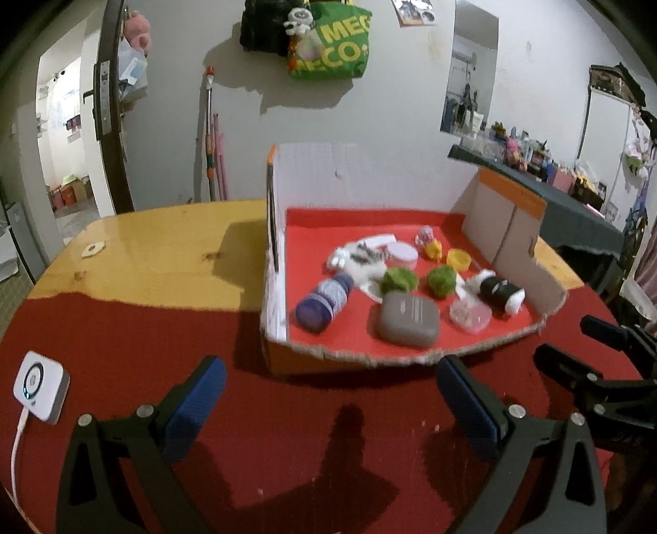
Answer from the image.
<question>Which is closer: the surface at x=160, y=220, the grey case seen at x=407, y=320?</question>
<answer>the grey case seen at x=407, y=320</answer>
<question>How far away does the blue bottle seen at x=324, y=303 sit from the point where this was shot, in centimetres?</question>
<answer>approximately 18.1cm</answer>
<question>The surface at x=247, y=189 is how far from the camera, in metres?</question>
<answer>approximately 1.244m</answer>
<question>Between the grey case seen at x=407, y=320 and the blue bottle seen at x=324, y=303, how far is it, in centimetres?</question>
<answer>approximately 6.2cm</answer>
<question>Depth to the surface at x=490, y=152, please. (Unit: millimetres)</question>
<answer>approximately 1062mm</answer>
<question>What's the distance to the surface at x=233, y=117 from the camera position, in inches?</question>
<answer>approximately 39.8in</answer>
